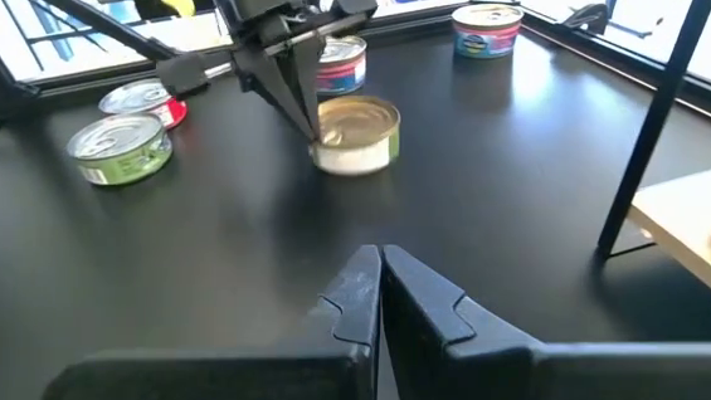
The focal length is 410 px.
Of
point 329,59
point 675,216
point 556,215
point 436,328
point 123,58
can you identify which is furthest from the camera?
point 123,58

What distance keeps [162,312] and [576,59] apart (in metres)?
0.522

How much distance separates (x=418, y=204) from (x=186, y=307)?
180 mm

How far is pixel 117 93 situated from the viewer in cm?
46.2

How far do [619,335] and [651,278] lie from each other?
5.1 cm

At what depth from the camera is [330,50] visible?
1.565ft

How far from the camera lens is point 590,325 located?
0.759 feet

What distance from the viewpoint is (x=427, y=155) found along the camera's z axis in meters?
0.371

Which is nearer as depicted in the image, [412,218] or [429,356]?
[429,356]

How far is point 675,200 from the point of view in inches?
9.32

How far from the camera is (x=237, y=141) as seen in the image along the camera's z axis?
417 millimetres

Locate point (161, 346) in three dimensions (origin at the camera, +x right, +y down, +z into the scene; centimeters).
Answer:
(-11.5, 8.7, 24.1)

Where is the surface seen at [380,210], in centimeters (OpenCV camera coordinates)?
(1.9, 0.8, 31.8)

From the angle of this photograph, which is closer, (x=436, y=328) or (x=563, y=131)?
(x=436, y=328)

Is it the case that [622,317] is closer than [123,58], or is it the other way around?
[622,317]

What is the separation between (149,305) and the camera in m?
0.265

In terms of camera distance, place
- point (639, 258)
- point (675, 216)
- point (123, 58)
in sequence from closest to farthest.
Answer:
point (675, 216) < point (639, 258) < point (123, 58)

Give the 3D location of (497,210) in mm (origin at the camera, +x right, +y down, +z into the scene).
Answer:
(106, 8, 308)

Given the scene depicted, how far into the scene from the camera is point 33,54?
2.780 m

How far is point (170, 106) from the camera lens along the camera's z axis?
442 millimetres

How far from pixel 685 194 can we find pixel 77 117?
0.604 metres

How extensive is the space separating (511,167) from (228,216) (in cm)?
23.7

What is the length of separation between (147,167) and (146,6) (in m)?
0.605
